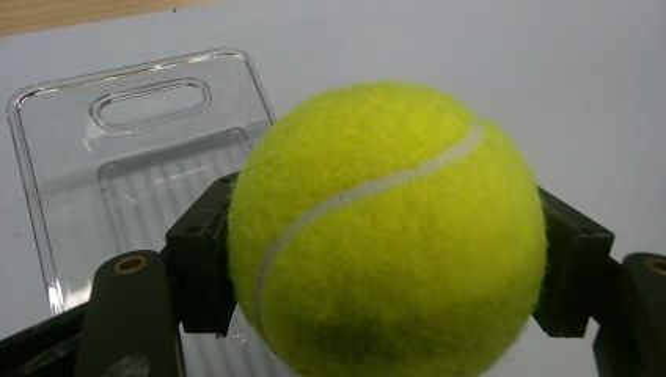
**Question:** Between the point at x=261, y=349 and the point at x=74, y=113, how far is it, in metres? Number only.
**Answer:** 0.15

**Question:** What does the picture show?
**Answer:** A tennis ball held between the black jaws of a gripper, with a clear plastic tray on a pale surface behind it.

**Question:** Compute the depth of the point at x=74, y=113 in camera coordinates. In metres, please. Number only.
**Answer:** 0.16

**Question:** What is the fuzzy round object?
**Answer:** A tennis ball

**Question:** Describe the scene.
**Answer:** A black gripper holds a bright yellow-green tennis ball with a pale curved seam. Behind it, a clear plastic tray with a ridged base and a handle slot lies on a pale surface. A strip of wood-like surface shows at the top left.

